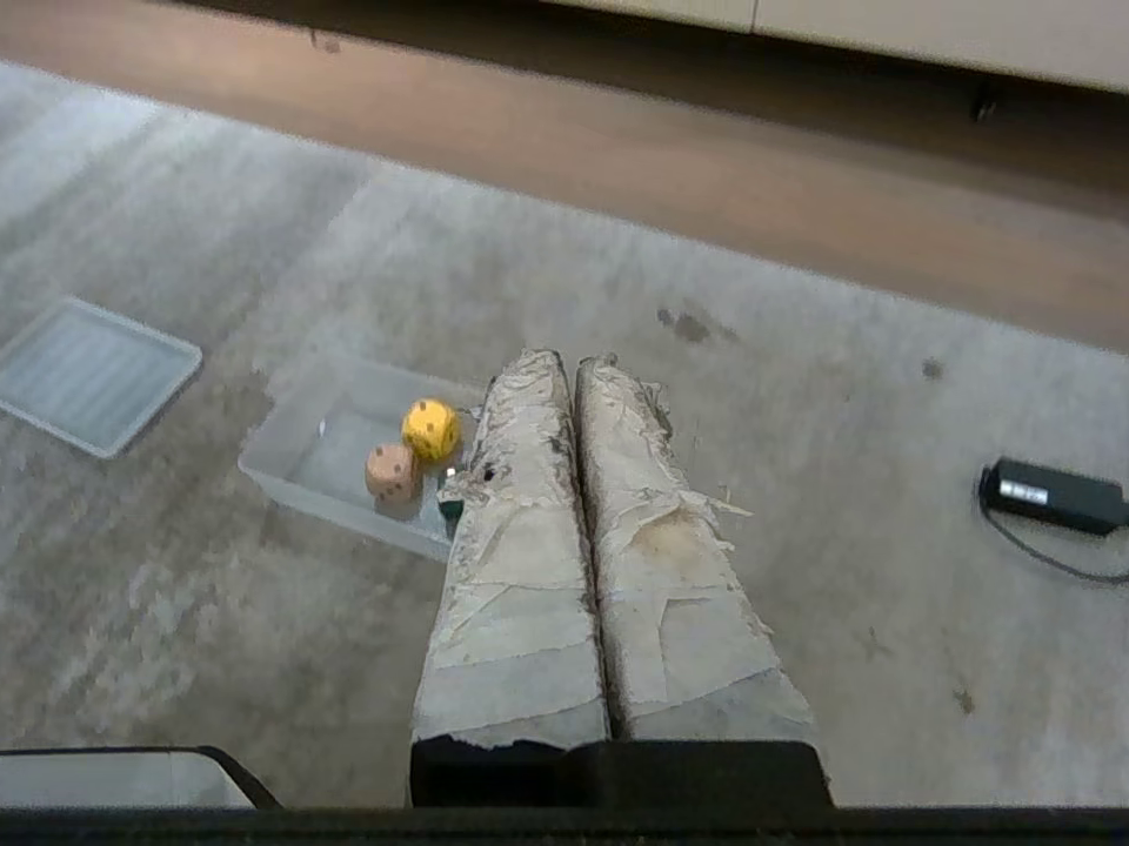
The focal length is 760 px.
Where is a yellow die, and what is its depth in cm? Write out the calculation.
Location: (431, 424)
Edge pixels: (406, 414), (456, 445)
Size in the image = √((456 - 406)² + (445 - 414)²) = 59 px
True size ≈ 6.4 cm
Depth = focal length · true size / size in the image = 760 · 6.4 / 59 = 82.4 cm
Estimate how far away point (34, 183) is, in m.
1.255
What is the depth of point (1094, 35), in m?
0.949
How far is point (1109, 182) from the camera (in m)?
1.038
